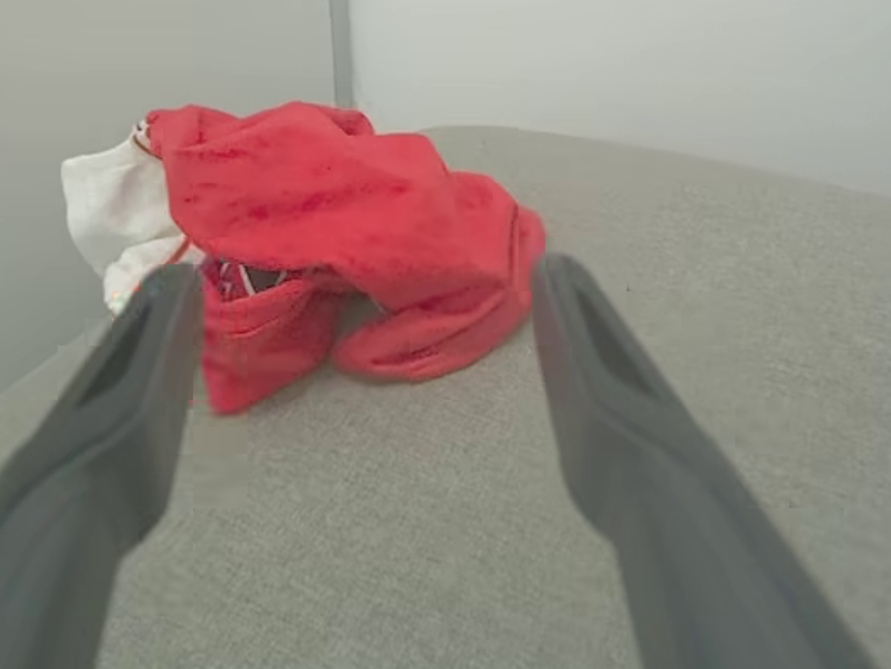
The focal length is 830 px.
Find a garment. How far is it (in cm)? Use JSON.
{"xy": [341, 224], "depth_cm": 30.4}
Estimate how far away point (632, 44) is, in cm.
70.4
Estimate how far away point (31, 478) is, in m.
0.074
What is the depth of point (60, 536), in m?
0.070
